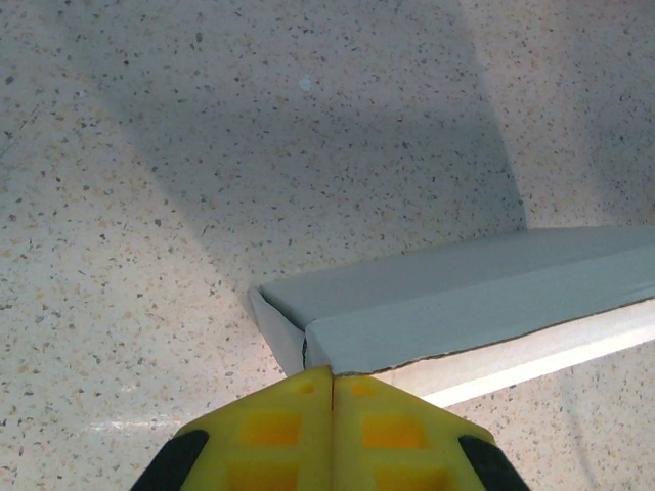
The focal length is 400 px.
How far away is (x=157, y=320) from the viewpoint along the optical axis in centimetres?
21.4

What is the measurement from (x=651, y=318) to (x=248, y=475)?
0.478ft

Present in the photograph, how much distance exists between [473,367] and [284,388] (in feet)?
0.194

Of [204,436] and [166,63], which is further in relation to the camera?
[166,63]

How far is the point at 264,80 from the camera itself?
23.0cm

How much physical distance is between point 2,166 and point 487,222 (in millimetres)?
283

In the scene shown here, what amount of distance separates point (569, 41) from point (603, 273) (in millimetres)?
238

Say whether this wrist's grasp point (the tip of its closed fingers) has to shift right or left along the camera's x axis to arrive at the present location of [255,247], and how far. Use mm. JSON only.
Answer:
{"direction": "left", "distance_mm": 43}

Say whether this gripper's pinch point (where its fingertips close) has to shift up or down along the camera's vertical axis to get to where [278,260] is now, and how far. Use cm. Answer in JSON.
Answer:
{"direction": "up", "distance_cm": 2.5}

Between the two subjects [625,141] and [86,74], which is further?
[625,141]

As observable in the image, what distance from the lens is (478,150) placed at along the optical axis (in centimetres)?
27.2

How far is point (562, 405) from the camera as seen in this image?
29.2 cm

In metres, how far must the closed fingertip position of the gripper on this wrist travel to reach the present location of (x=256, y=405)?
0.026

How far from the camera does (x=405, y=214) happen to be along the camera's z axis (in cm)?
25.6

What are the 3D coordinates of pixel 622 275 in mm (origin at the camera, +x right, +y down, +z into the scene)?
(105, 11, 140)

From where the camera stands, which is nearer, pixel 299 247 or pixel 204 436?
pixel 204 436

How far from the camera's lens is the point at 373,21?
24.9 cm

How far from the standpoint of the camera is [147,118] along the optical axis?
8.37 inches

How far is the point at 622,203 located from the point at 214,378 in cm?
32.7

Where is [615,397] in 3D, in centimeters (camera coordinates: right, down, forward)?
(22.4, 11.9, 30.7)

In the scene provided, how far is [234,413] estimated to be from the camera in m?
0.069

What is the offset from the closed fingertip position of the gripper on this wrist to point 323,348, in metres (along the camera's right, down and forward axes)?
(-0.002, -0.007, 0.012)

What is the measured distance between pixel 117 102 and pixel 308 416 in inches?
8.07

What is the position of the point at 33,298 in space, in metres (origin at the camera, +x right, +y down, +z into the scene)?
(-0.147, 0.027, 0.197)

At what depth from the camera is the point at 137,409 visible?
0.211 m

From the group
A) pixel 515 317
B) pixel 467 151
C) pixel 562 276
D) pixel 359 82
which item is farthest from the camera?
pixel 467 151

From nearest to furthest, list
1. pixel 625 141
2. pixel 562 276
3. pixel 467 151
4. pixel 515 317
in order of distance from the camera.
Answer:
pixel 515 317 < pixel 562 276 < pixel 467 151 < pixel 625 141
